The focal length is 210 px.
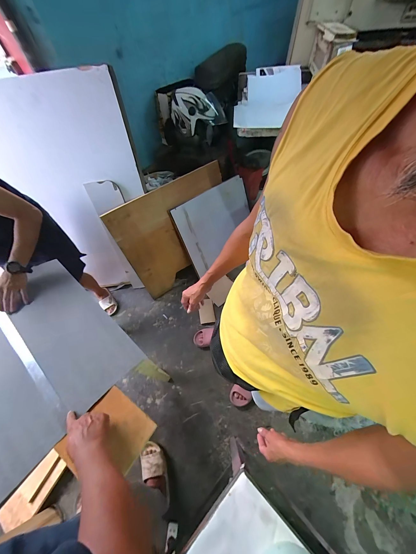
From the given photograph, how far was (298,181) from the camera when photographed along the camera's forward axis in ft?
0.759

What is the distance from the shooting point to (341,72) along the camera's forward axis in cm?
20.3

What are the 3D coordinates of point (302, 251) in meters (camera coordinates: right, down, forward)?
(0.101, -0.027, 0.224)

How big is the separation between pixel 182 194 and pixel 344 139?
1240 millimetres

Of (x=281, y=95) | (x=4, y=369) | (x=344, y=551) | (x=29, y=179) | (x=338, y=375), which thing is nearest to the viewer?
(x=338, y=375)

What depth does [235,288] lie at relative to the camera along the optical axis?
43.6cm

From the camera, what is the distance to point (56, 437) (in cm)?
55.0

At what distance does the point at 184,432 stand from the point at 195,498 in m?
0.260

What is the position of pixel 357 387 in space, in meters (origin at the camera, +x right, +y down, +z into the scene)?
(0.144, 0.106, 0.203)

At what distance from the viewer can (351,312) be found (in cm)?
19.1

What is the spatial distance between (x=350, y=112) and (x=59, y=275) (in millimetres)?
1034

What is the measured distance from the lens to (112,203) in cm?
121.3

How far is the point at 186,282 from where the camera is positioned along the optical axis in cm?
167.4

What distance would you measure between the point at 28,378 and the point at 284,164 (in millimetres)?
838

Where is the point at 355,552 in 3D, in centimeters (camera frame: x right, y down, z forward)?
(63.8, 119.7, 92.5)

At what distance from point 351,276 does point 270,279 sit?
0.108 m

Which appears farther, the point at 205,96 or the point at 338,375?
the point at 205,96

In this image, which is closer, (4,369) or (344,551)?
(4,369)

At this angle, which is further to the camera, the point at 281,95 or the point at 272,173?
the point at 281,95

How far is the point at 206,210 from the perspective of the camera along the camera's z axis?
139.6cm

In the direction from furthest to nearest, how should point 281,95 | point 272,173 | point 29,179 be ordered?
point 29,179, point 281,95, point 272,173

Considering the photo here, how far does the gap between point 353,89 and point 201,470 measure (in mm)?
1432

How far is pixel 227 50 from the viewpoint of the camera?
142.8 centimetres
